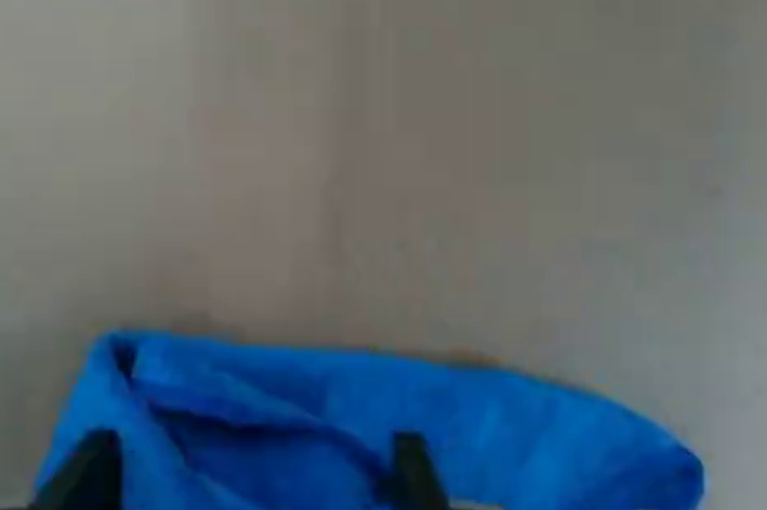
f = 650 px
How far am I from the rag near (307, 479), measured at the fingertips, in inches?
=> 0.5 inches
